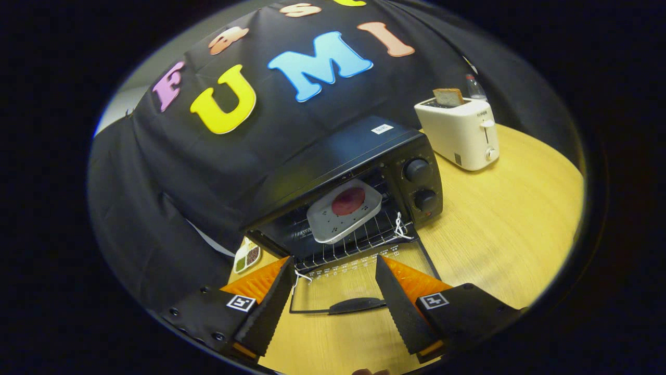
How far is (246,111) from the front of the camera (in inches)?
20.26

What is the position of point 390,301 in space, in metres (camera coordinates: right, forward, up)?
(0.037, 0.088, -0.089)

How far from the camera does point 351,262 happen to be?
296mm

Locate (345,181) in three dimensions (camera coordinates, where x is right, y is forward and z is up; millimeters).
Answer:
(10, 206, 13)

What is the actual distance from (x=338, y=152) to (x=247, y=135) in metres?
0.500

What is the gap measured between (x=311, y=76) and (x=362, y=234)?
636 mm

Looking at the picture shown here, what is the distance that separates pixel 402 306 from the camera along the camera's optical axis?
0.069 metres

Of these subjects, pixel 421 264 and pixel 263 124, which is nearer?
pixel 421 264

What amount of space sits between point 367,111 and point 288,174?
460 mm

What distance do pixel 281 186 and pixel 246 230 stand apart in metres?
0.109

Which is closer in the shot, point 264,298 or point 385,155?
point 264,298

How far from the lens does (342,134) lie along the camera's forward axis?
34.5 centimetres

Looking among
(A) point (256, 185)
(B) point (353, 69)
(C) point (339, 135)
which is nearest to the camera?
(C) point (339, 135)

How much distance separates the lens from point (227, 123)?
0.520 m

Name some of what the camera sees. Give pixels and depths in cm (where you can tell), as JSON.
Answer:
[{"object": "white square plate", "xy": [344, 209]}, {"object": "white pop-up toaster", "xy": [460, 133], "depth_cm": 24.9}, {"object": "clear bottle", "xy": [474, 87]}, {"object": "small dish", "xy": [247, 256]}, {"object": "wooden table", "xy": [510, 228]}, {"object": "black toaster oven", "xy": [364, 157], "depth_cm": 20.4}]

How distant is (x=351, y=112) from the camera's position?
1.882 feet

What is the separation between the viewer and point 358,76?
49.9cm

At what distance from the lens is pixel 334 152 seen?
0.274m
